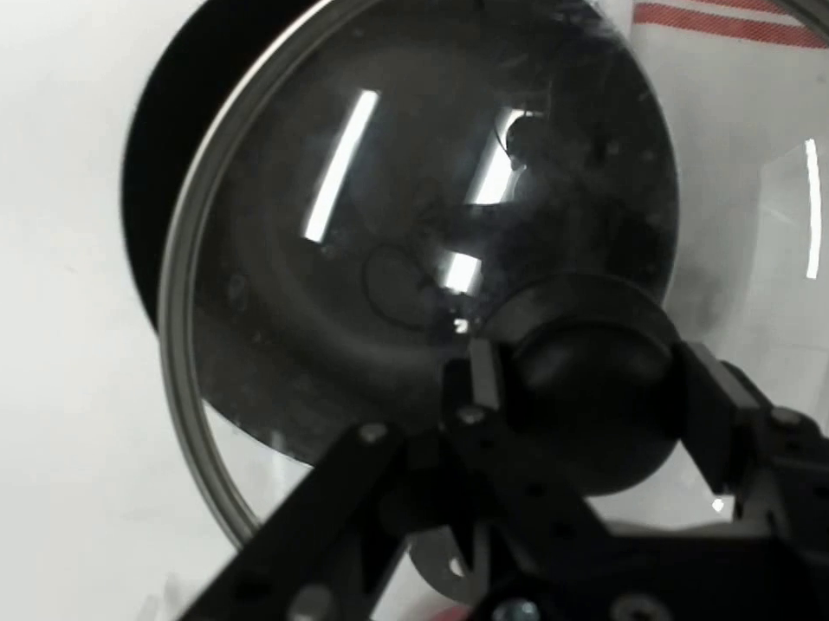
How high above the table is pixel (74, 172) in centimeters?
Its height is 0.0 centimeters.
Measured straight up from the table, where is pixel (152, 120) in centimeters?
It's 11.0 centimeters up.
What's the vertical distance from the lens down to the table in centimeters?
It's 39.4 centimeters up.
